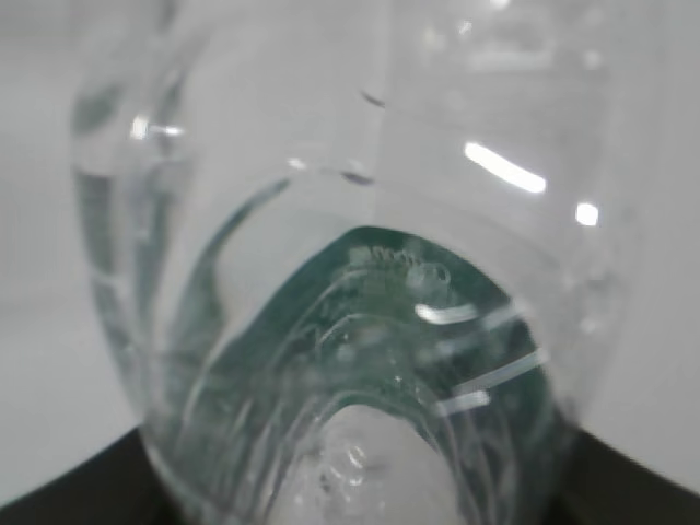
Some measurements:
Prompt: From this vantage point, how far off is the spot at pixel (119, 506)?
Response: 2.4 in

Prompt: From this vantage point, how far off is the spot at pixel (603, 447)?
Response: 2.9 in

Prompt: From this vantage point, how far off is the spot at pixel (580, 509)?
Response: 2.4 in

Prompt: From this vantage point, how far off is the spot at pixel (102, 508)?
Response: 2.4 in

Prompt: From this vantage point, how far off is the spot at pixel (80, 270)?
Response: 9.4 in

Prompt: From this vantage point, how far off is the spot at pixel (62, 206)?
Response: 8.7 in

Prompt: At what distance from the camera does the spot at pixel (551, 500) appear?
Response: 2.5 in

Prompt: Measure how far the spot at pixel (80, 270) and the spot at pixel (102, 508) are from each other.
Response: 7.9 in

